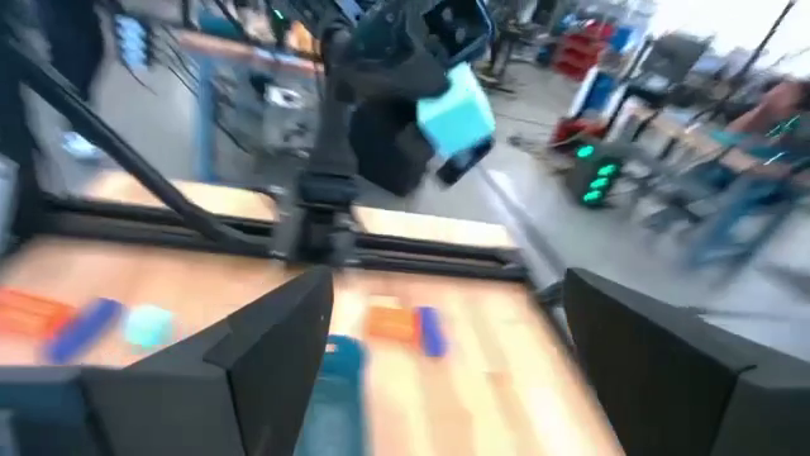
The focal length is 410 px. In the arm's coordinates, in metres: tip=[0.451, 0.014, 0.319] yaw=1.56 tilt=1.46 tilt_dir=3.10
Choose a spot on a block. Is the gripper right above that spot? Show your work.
Block: at (149, 321)
Spot straight below the gripper: below the picture
Error right in the picture ≈ -0.210 m
Error up in the picture ≈ 0.240 m
Picture right, in the arm's axes = (cos(yaw), sin(yaw)) = (cos(1.56), sin(1.56)) = (0.011, 1.000)
Picture up, in the arm's axes = (-sin(yaw), cos(yaw)) = (-1.000, 0.011)
Move = error right * picture right + error up * picture up = -0.210 * (0.011, 1.000) + 0.240 * (-1.000, 0.011) = (-0.242, -0.207) m
New position = tip + move = (0.451, 0.014) + (-0.242, -0.207) = (0.209, -0.193) m
Length of the move = sqrt((-0.242)^2 + (-0.207)^2) = 0.318 m
Lined up (within 0.02 m)? 0.318 >= 0.02, so no
